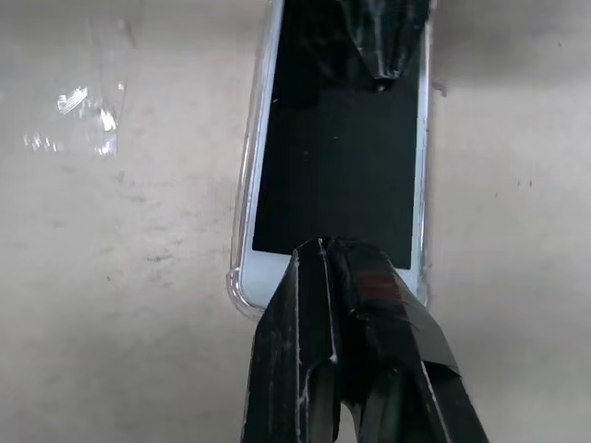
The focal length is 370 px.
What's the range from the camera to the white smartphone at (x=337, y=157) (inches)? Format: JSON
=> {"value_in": 4.5}
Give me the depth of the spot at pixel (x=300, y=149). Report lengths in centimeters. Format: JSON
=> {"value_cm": 11.3}
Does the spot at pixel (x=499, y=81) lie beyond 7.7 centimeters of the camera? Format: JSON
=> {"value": true}
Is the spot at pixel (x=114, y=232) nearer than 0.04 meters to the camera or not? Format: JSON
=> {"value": false}
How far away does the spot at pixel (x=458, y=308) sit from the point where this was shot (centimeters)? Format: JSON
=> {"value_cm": 11.0}
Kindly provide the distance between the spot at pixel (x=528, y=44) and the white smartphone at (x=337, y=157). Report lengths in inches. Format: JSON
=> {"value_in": 3.1}
